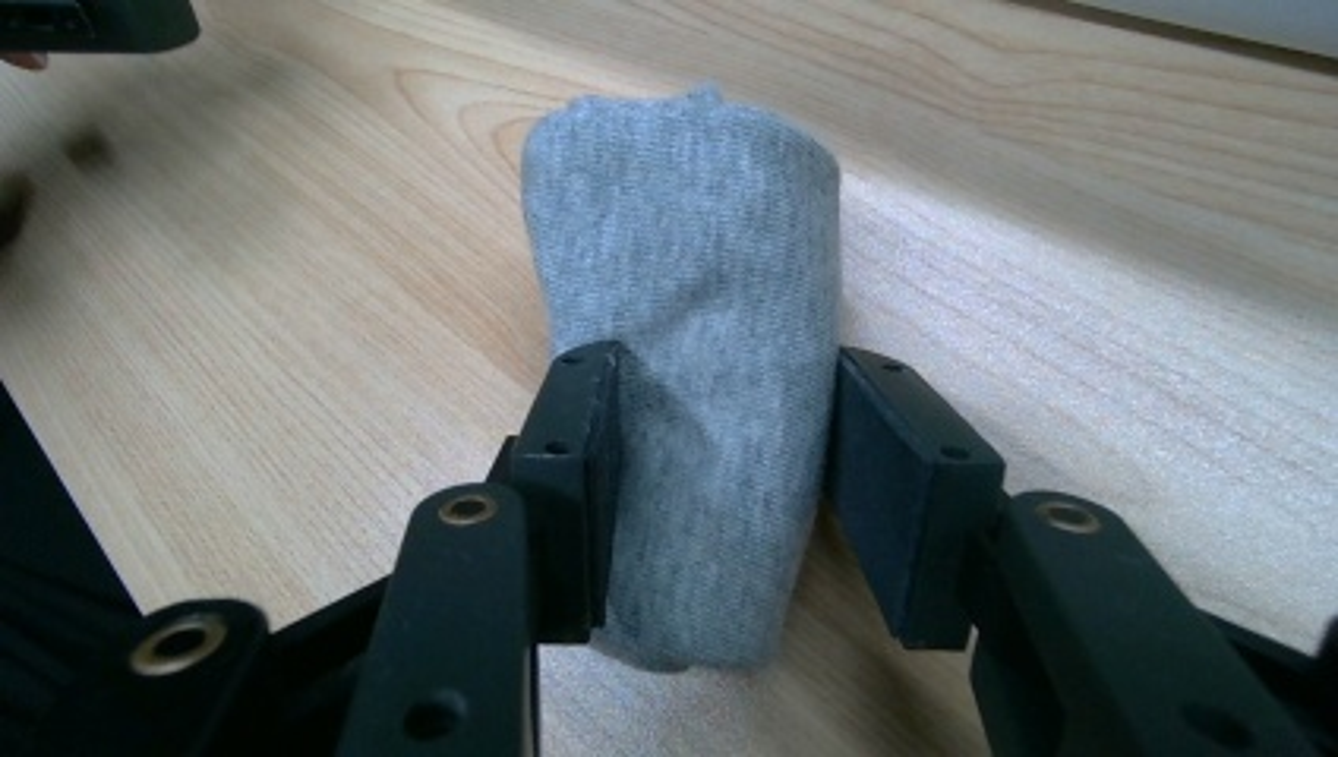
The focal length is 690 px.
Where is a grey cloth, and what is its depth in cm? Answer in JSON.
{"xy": [680, 190], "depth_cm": 8.4}
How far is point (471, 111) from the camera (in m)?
0.176
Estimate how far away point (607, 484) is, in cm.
7.9
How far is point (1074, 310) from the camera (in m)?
0.112
